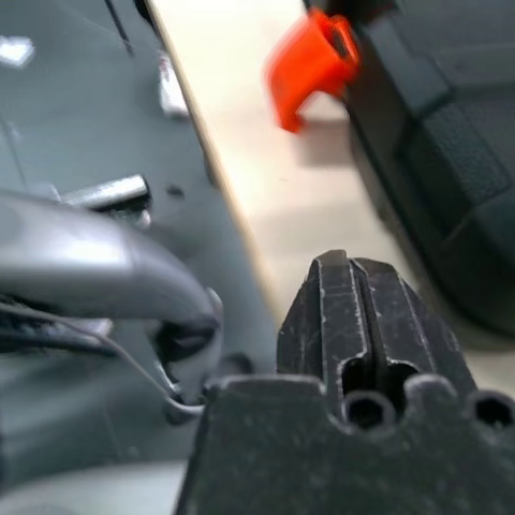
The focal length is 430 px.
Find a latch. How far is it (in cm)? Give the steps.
Pixel: (308, 67)
Opposite edges: (272, 105), (351, 26)
Apparent size = sqrt((351 - 272)**2 + (105 - 26)**2) = 112 px
Physical size ~ 4.5 cm
Distance = focal length * physical size / apparent size = 430 * 4.5 / 112 = 17.3 cm
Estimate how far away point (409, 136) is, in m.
0.144
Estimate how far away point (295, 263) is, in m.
0.155
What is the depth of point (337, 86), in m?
0.171
